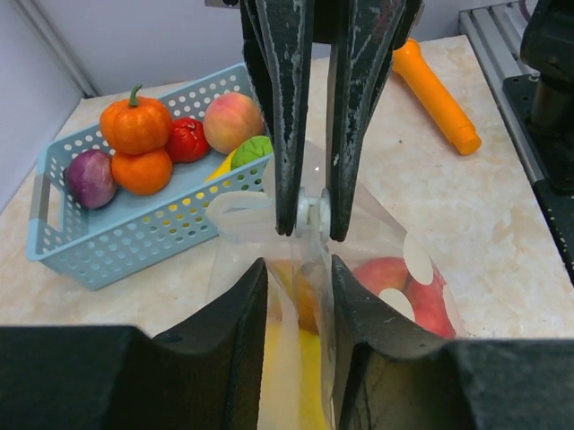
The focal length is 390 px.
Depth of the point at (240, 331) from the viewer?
approximately 0.083m
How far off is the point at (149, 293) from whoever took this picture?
approximately 0.421m
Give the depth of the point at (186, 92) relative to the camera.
approximately 0.524m
